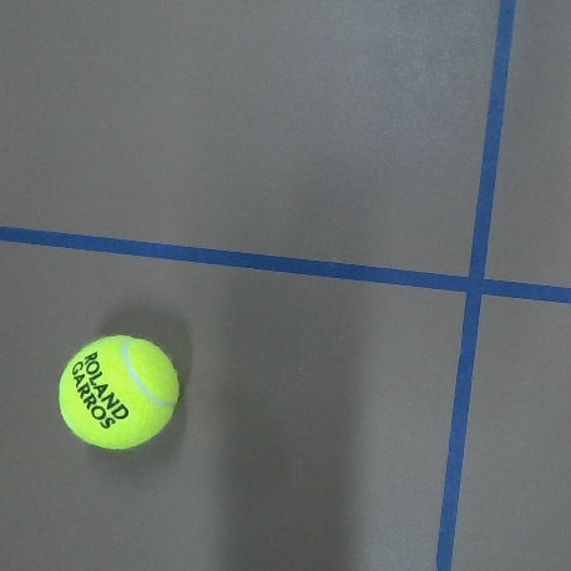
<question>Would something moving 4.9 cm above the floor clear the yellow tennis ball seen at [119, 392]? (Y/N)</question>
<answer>N</answer>
